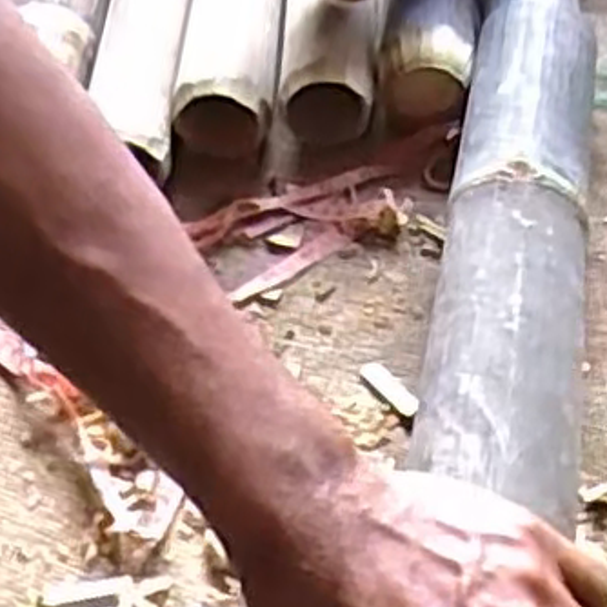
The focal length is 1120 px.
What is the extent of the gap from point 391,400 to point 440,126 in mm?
171

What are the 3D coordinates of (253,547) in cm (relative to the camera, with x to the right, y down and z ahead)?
(-1.6, 7.9, 38.0)

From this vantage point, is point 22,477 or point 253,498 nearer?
point 253,498

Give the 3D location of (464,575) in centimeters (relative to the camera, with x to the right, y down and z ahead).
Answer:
(5.3, 8.8, 37.1)

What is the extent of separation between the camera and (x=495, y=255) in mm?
503

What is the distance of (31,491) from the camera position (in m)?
0.574

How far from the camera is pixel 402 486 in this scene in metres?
0.401

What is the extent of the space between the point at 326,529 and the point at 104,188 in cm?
13.2

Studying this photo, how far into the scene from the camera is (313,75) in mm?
633

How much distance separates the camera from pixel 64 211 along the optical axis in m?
0.362

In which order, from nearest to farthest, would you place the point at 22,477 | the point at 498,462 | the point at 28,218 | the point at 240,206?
the point at 28,218 → the point at 498,462 → the point at 22,477 → the point at 240,206

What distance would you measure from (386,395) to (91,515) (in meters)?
0.151

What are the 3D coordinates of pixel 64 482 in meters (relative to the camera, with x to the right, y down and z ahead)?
(-0.115, 0.086, 0.573)

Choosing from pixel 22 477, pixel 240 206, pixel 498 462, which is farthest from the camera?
pixel 240 206

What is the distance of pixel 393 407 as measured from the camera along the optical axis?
0.562m

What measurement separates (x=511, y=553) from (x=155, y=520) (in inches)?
8.52

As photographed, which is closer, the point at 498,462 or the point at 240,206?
the point at 498,462

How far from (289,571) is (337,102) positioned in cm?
33.7

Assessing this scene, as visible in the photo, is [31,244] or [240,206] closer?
[31,244]

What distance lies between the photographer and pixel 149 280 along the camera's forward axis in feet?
1.213

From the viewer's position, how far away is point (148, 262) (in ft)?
1.211

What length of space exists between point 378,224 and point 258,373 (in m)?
0.259

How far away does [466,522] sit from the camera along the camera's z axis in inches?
15.27
